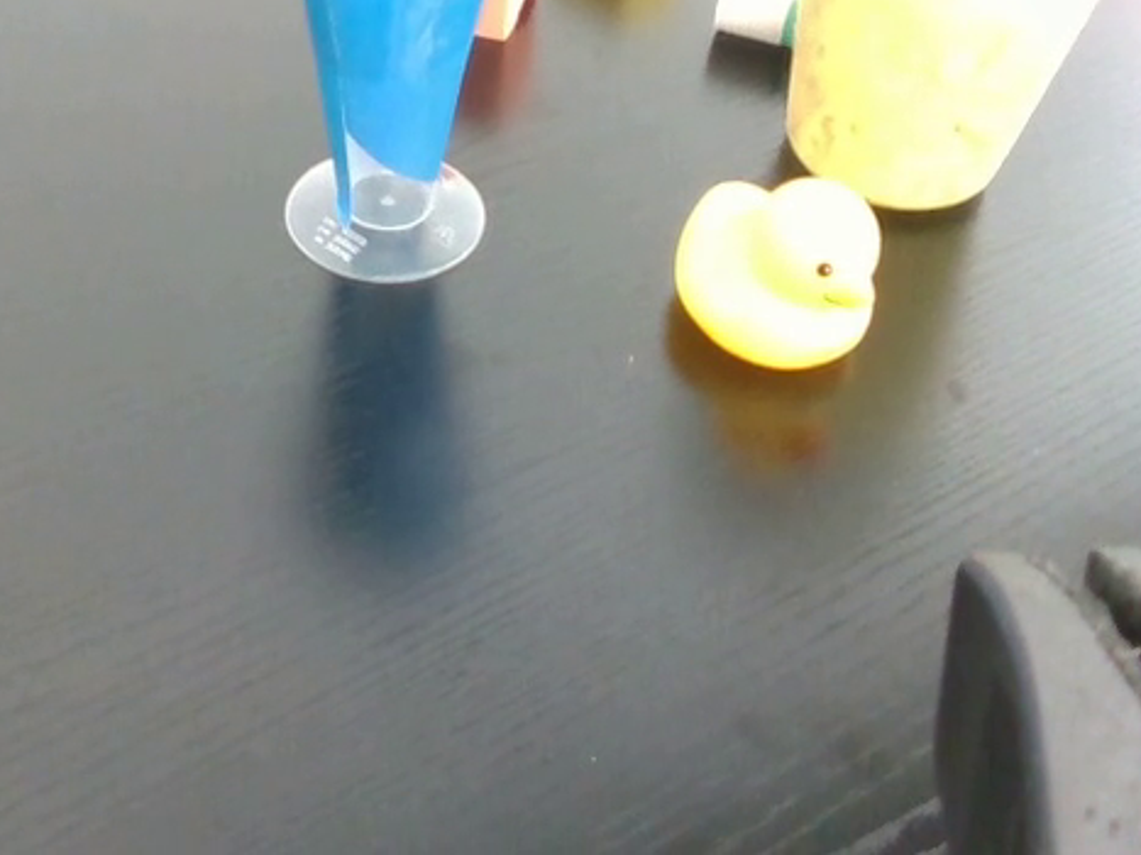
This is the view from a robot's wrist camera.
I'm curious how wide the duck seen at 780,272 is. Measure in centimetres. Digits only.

4.9

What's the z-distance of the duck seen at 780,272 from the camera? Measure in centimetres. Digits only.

35.2

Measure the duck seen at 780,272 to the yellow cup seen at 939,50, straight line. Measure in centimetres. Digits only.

7.8

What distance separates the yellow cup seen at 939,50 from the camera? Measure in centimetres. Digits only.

38.0

